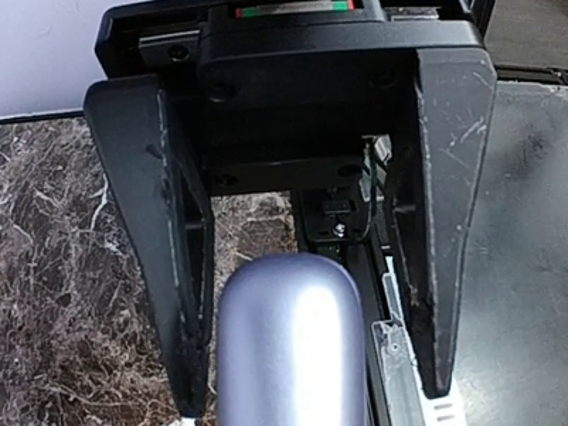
**So which is further, point (486, 357) or point (536, 237)?**
point (536, 237)

**depth from camera for point (555, 282)
(Unit: millimeters) Leave out the unit.**
479

**How far off is point (114, 112) from whoever took this picture, in millimeters? Leave out the unit.**
105

**Estimate the distance that separates point (486, 357) and point (536, 237). (Unit: millimeters) Leave out the unit.**
177

